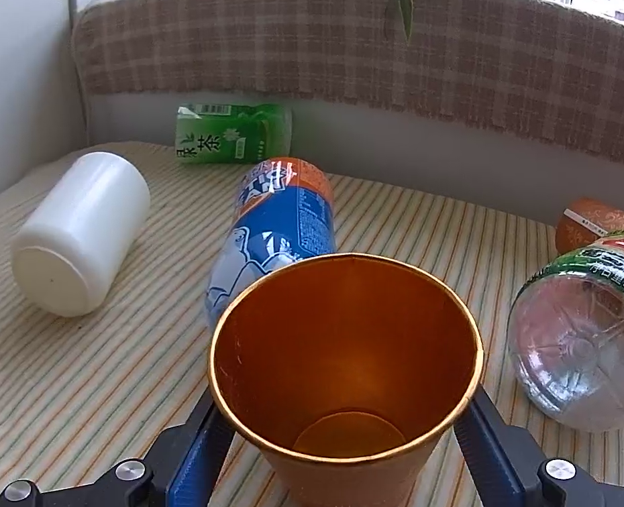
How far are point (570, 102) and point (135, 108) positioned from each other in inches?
19.87

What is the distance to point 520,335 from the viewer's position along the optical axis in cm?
17.3

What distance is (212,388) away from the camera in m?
0.10

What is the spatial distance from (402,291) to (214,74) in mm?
393

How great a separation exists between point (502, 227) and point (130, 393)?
29.7 centimetres

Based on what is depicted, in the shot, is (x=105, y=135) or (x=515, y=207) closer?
(x=515, y=207)

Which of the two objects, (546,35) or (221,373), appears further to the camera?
(546,35)

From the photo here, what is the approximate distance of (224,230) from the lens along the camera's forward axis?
1.004 feet

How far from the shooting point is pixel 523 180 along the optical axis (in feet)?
1.16

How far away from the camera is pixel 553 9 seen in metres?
0.26

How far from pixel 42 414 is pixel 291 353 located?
0.475 feet

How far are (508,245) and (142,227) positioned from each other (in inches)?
11.35

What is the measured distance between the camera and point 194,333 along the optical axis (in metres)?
0.22

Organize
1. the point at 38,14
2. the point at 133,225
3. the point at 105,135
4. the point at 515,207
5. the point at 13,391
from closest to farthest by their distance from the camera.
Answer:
1. the point at 13,391
2. the point at 133,225
3. the point at 515,207
4. the point at 38,14
5. the point at 105,135

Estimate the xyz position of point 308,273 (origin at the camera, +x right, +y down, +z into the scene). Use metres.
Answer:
(-0.001, 0.007, 0.133)

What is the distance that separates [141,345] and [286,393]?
10.8 centimetres

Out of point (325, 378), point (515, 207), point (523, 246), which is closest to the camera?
point (325, 378)

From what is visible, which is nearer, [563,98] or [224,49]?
[563,98]

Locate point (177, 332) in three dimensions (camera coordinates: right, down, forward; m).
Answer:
(-0.076, 0.043, 0.221)

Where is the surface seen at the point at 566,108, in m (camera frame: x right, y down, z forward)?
(0.223, -0.134, 0.302)

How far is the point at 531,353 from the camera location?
0.552 ft

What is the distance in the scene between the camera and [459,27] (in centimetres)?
30.6

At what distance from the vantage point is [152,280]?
0.26 m
